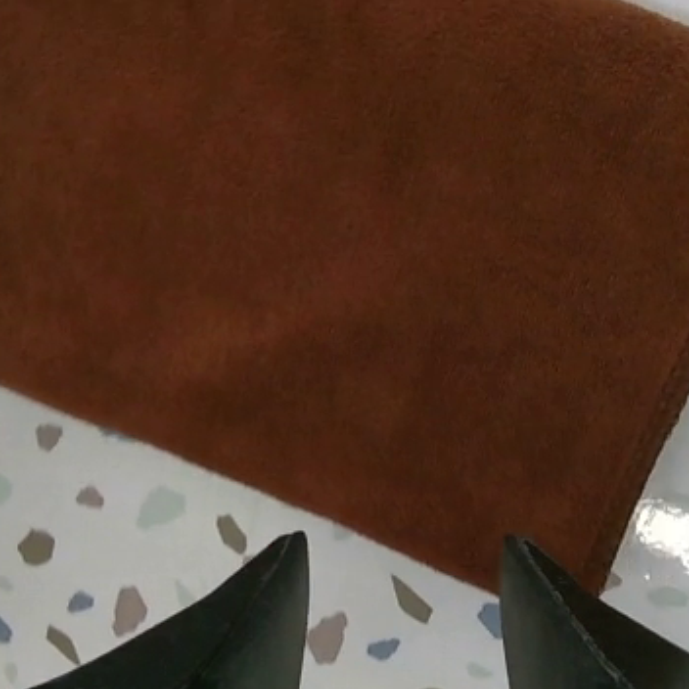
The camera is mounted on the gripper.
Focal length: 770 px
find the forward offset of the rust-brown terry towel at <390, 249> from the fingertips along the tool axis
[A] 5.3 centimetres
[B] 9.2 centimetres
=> B
